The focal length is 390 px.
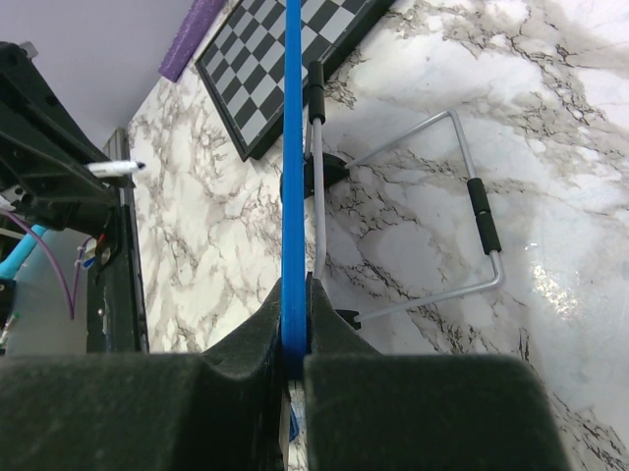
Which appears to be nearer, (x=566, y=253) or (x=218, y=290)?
(x=566, y=253)

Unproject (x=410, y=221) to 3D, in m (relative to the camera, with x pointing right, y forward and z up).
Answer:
(0.072, 0.297, 0.013)

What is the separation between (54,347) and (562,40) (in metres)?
0.841

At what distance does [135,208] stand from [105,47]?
36.3 cm

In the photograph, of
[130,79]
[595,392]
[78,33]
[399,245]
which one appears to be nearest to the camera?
[595,392]

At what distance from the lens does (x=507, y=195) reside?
0.836 ft

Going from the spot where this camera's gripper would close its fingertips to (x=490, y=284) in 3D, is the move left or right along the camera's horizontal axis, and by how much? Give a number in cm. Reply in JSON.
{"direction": "right", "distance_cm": 11.5}

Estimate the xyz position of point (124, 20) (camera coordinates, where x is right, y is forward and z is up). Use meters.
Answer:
(-0.376, 0.744, 0.425)

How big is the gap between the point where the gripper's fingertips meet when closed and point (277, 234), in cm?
24.9

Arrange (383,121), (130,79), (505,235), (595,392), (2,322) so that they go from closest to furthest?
(595,392) < (505,235) < (383,121) < (130,79) < (2,322)

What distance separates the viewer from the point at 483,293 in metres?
0.245

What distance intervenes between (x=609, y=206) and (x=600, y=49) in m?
0.111

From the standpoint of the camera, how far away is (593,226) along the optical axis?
0.218 metres

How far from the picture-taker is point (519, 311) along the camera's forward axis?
22.8 centimetres

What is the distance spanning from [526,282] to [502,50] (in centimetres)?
18.3

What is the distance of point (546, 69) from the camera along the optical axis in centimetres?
26.7

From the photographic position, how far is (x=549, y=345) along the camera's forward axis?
0.212m

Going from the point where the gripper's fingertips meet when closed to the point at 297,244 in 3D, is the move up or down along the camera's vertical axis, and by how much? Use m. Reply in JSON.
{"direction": "up", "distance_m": 0.018}

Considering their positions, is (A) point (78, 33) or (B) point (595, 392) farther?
(A) point (78, 33)

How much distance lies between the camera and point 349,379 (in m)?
0.032

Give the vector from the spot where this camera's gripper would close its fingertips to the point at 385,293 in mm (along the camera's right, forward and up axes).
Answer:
(57, 141, -23)

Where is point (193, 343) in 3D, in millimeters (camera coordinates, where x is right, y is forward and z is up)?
(-138, 426, -118)

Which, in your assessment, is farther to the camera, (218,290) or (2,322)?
(2,322)

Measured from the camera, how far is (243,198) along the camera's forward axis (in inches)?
17.93

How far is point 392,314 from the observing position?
0.281 metres

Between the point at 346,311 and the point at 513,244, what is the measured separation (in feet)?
0.395

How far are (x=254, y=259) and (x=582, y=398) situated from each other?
0.298m
